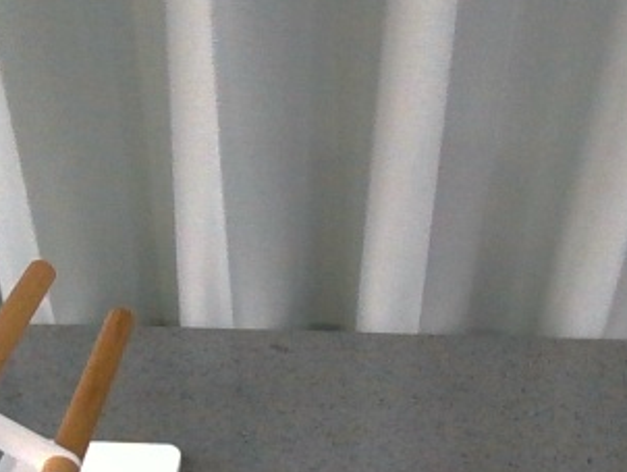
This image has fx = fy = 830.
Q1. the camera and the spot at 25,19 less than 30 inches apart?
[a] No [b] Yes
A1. b

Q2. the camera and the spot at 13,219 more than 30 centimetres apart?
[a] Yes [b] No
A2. a

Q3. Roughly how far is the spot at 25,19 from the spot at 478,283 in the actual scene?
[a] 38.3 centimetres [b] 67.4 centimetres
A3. a

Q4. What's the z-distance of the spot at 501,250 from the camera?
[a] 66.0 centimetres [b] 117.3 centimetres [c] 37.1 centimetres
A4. a

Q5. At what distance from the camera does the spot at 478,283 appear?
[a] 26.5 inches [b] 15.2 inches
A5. a

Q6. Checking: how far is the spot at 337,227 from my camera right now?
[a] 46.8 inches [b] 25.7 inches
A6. b

